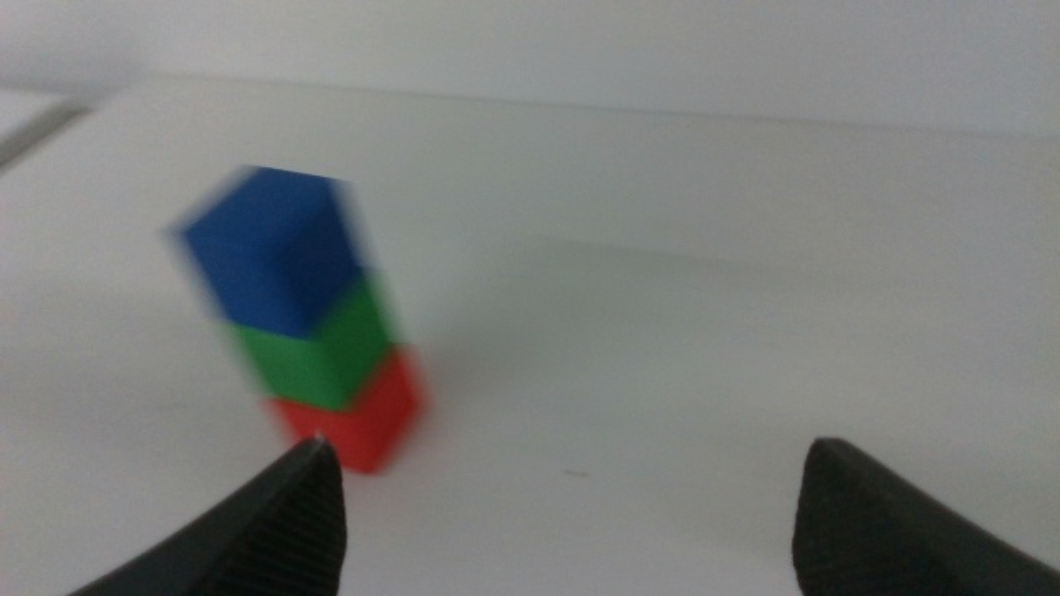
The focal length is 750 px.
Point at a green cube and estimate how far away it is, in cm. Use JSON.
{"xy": [315, 370], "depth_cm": 33.2}
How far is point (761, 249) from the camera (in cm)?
47.6
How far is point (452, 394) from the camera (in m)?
0.416
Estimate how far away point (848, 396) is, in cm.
38.2
